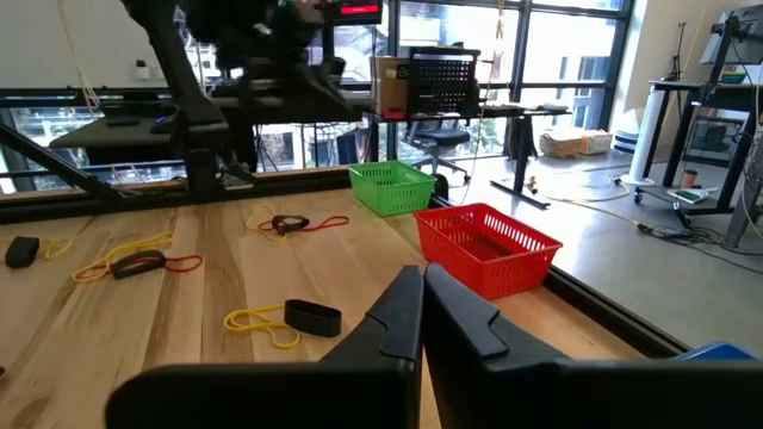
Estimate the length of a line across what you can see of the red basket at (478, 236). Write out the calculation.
Real size ≈ 17.0 cm
Edge pixels: (415, 214), (542, 280)
Size in the image = √((542 − 415)² + (280 − 214)²) = 143 px
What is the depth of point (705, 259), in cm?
231.4
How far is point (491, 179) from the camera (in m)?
3.668
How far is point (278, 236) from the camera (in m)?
0.563
